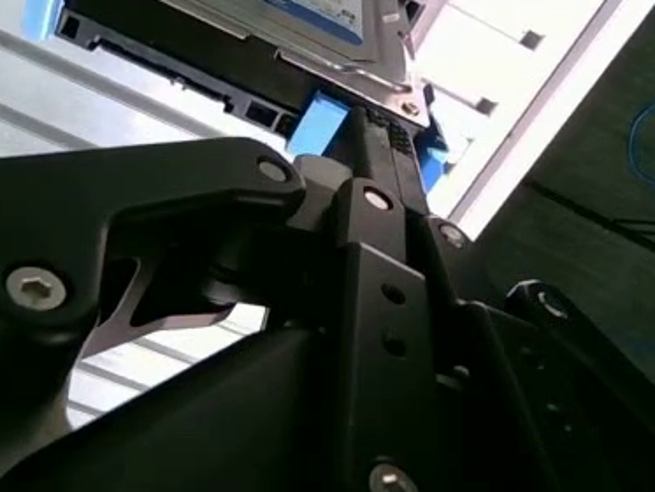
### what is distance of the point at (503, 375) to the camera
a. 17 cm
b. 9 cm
b

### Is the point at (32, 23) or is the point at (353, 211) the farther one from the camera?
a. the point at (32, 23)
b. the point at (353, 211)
a

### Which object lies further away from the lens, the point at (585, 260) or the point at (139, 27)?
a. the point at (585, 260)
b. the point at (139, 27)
a

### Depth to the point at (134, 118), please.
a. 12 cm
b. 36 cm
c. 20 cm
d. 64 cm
b

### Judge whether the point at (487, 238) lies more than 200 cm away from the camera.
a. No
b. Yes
a

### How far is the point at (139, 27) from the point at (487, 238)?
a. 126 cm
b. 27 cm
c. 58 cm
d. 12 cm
a

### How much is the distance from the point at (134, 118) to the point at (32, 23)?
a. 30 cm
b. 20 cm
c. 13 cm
b

